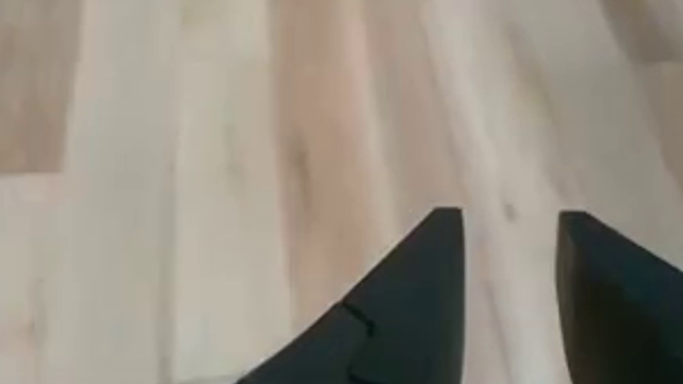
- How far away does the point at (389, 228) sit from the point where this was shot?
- around 31.8 centimeters
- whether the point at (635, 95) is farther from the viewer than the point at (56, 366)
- yes
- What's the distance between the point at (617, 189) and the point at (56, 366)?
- around 23.7 centimeters
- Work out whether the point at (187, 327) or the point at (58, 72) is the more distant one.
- the point at (58, 72)
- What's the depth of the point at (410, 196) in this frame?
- around 32.6 centimeters
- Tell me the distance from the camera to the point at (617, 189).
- around 32.8 centimeters
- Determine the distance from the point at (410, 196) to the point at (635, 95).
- around 12.9 centimeters
